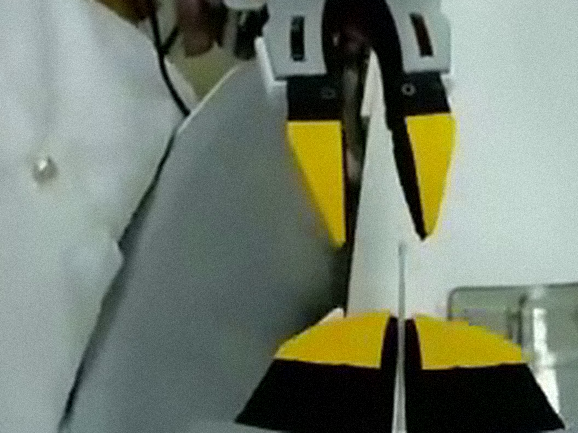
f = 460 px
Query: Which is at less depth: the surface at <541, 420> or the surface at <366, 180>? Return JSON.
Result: {"estimate": "surface at <541, 420>"}
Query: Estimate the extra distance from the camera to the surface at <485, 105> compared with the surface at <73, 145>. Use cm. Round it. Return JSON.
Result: {"estimate_cm": 21}
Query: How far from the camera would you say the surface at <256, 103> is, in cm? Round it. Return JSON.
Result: {"estimate_cm": 35}
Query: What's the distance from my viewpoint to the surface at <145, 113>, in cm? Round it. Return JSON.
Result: {"estimate_cm": 28}
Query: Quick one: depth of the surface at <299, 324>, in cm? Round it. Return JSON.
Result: {"estimate_cm": 38}
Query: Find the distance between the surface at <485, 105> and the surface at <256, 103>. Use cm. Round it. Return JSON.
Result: {"estimate_cm": 24}
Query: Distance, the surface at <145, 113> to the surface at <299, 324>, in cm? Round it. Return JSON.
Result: {"estimate_cm": 20}
